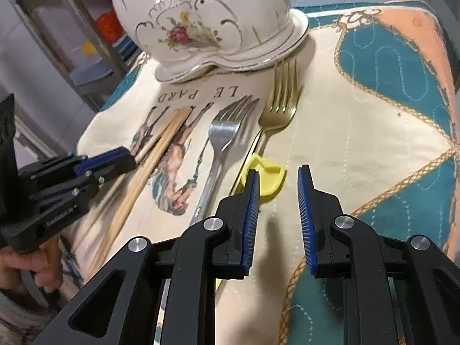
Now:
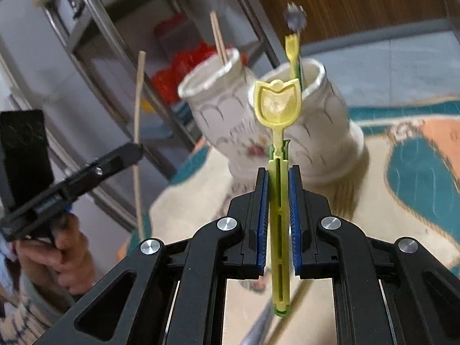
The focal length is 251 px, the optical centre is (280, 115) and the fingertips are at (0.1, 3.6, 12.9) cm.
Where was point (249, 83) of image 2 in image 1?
out of view
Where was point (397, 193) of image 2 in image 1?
[353, 76]
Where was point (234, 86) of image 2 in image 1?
out of view
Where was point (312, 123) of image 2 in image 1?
out of view
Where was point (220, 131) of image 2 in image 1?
[139, 13]
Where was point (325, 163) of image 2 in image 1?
[258, 39]
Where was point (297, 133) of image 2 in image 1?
out of view
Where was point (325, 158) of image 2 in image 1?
[258, 29]
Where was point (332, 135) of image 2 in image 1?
out of view
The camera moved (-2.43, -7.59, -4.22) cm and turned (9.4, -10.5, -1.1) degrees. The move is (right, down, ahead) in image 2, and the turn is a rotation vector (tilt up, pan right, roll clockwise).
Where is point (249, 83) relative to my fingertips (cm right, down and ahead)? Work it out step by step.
Same point in image 1: out of view, so can't triangulate
Estimated depth ≈ 25.9 cm
Right of the camera = (x − centre x) × depth ÷ focal length = (249 − 280) × 25.9 ÷ 251 = -3.2 cm
Down from the camera = (y − centre y) × depth ÷ focal length = (83 − 115) × 25.9 ÷ 251 = -3.3 cm
From the fingertips = (right, down, depth) − fingertips = (-3.2, -3.3, 25.9) − (0.1, 3.6, 12.9) = (-3.3, -6.9, 13.0) cm
Between the fingers? no
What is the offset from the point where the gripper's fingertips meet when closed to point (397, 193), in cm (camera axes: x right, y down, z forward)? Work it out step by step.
Same point in image 1: (353, 76)
Lens distortion: too large to triangulate
Estimated depth ≈ 21.8 cm
Right of the camera ≈ 11.5 cm
Down from the camera ≈ 7.6 cm
From the fingertips = (right, down, depth) − fingertips = (11.5, 7.6, 21.8) − (0.1, 3.6, 12.9) = (11.4, 4.0, 8.9) cm
Between the fingers? no
